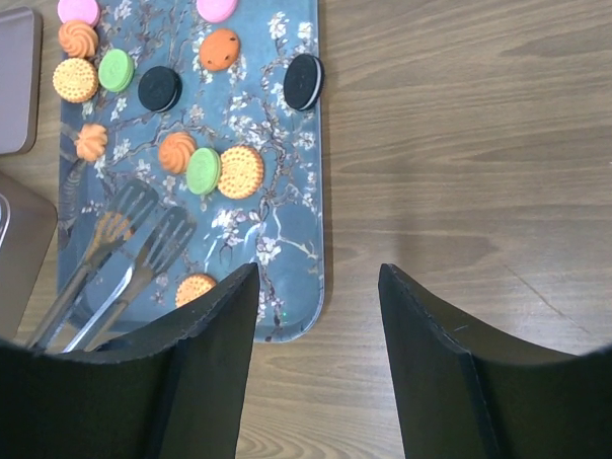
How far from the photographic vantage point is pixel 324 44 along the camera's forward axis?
1.185 feet

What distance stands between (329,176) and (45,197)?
356mm

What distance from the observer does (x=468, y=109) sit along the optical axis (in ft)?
1.022

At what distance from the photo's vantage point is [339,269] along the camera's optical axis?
33.8 cm

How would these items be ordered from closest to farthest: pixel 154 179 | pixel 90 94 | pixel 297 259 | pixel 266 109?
pixel 297 259, pixel 266 109, pixel 154 179, pixel 90 94

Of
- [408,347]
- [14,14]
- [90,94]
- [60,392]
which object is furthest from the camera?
[14,14]

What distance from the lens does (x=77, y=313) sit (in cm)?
43.1

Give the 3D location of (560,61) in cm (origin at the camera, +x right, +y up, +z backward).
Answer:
(19.1, 12.6, -29.1)

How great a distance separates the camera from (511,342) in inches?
3.04

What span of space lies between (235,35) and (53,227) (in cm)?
30.3

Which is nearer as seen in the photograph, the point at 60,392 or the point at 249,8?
the point at 60,392

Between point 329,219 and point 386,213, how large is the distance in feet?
0.162

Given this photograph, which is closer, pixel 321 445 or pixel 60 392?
pixel 60 392

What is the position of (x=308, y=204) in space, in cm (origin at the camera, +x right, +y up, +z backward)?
(0.2, 2.2, -34.9)

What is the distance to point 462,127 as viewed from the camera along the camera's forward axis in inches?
12.28

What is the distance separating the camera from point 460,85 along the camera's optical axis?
1.035 feet

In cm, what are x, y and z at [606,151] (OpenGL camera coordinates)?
(21.5, 5.6, -27.5)

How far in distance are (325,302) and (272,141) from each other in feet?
0.504

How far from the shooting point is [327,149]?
35.1 centimetres

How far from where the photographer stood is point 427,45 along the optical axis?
0.328 metres

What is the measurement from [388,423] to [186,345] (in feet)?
0.934

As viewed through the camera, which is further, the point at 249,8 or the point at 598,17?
the point at 249,8

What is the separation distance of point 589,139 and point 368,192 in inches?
6.53
